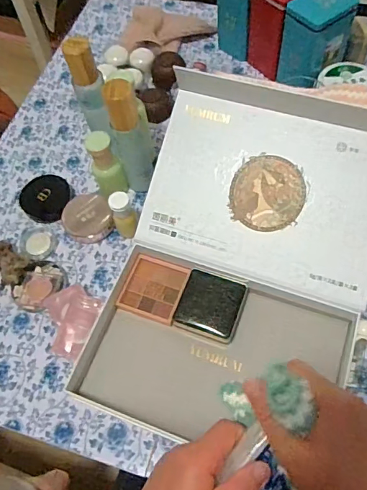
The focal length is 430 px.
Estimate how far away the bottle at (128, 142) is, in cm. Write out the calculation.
Edges: (115, 79), (146, 192)
Real span ≈ 15.1 cm
Span in the image = sqrt((146 - 115)^2 + (192 - 79)^2) = 117 px
Depth = focal length * real span / span in the image = 430 * 15.1 / 117 = 55.5 cm
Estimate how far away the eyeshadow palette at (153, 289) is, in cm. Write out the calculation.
Edges: (163, 260), (142, 316)
Real span ≈ 7.4 cm
Span in the image = sqrt((163 - 142)^2 + (316 - 260)^2) = 60 px
Depth = focal length * real span / span in the image = 430 * 7.4 / 60 = 53.0 cm
